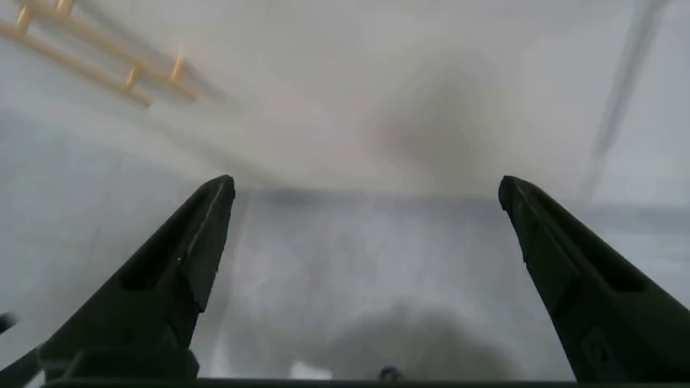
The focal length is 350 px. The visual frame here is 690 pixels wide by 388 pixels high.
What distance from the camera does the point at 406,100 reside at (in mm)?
334

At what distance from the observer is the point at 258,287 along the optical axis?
0.98 meters

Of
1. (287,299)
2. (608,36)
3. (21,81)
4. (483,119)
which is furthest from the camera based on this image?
(287,299)

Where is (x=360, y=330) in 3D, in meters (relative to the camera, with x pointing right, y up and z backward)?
(0.042, -0.312, -0.804)

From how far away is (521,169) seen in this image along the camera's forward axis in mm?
448

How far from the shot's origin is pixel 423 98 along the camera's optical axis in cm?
32.7

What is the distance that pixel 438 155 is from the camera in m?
0.45

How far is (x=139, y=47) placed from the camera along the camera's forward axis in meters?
0.33

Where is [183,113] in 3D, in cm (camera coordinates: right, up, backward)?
(-21.0, 10.7, -46.7)

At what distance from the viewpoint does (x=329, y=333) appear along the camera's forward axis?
2.758 ft

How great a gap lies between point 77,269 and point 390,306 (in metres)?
0.66

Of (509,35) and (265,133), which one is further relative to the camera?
(265,133)

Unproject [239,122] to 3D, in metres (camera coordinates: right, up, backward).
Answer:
(-0.134, 0.094, -0.462)

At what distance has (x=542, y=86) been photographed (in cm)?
27.6

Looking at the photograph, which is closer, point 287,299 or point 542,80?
point 542,80

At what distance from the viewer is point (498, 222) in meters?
0.71

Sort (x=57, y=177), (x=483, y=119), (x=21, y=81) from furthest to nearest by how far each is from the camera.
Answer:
(x=57, y=177), (x=21, y=81), (x=483, y=119)

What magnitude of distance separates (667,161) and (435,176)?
0.861 ft

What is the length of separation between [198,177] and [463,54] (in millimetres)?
747

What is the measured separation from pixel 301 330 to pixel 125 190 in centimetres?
52.4

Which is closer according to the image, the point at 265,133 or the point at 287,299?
the point at 265,133

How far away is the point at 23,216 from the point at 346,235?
0.65 m

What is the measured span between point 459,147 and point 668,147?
0.19 metres
